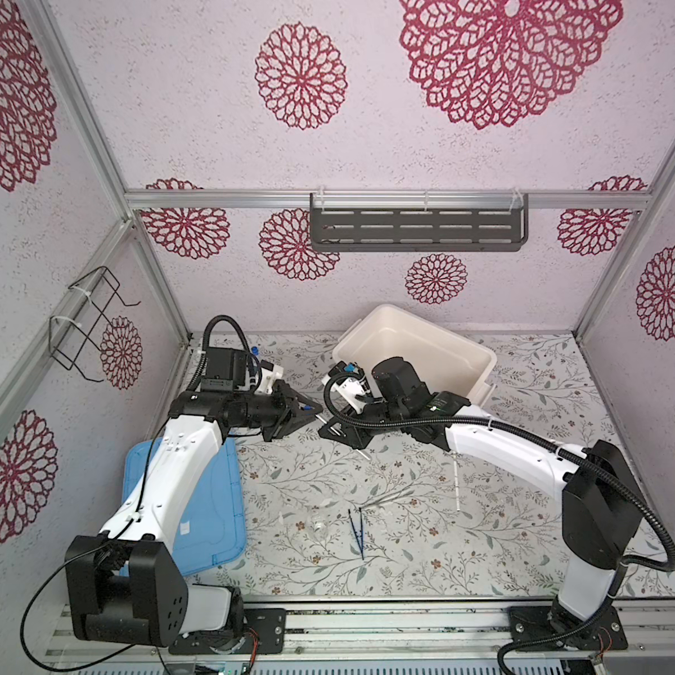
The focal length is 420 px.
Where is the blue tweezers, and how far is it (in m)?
(359, 532), 0.868 m
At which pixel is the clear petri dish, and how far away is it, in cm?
(319, 527), 87.8 cm
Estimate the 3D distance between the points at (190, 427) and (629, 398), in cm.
108.1
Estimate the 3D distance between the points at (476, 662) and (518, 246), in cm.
84.0
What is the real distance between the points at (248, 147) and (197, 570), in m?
0.867
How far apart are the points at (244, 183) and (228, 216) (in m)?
0.101
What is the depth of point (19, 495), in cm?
68.7
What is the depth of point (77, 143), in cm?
82.8
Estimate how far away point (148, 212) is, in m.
0.984
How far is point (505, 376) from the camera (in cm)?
115.2
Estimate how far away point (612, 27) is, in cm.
73.0
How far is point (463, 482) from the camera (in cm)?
94.4
